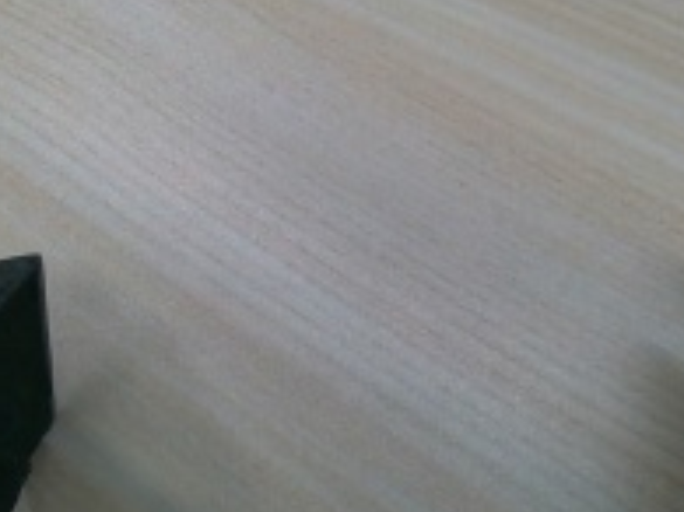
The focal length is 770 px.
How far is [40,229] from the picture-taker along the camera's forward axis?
0.368ft

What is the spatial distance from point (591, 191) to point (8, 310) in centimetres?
8.6

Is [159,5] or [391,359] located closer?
[391,359]

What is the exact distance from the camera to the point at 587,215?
117mm

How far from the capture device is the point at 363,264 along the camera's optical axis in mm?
112

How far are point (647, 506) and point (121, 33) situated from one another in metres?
0.109

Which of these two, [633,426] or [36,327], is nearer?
[36,327]

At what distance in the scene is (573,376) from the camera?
10.6 centimetres

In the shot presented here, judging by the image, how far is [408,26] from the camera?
13.2 cm

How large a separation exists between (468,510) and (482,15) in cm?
8.3

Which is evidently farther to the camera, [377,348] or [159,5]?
[159,5]

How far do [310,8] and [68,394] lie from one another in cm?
7.7

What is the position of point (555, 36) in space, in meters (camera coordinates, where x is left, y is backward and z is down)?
(-0.037, -0.132, -0.038)

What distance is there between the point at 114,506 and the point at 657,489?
6.9cm

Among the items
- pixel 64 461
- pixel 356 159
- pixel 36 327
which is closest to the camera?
pixel 36 327

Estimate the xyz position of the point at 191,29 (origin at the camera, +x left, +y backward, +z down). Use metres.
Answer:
(0.026, -0.130, -0.039)

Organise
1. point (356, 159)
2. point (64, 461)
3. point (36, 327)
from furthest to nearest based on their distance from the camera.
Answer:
point (356, 159)
point (64, 461)
point (36, 327)

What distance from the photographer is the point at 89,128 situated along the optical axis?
12.0 cm

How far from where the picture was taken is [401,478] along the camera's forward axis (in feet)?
0.325

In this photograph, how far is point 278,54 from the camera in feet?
0.422

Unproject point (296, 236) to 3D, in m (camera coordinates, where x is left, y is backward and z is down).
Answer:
(0.007, -0.114, -0.003)

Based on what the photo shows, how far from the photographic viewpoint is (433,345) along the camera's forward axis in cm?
10.7
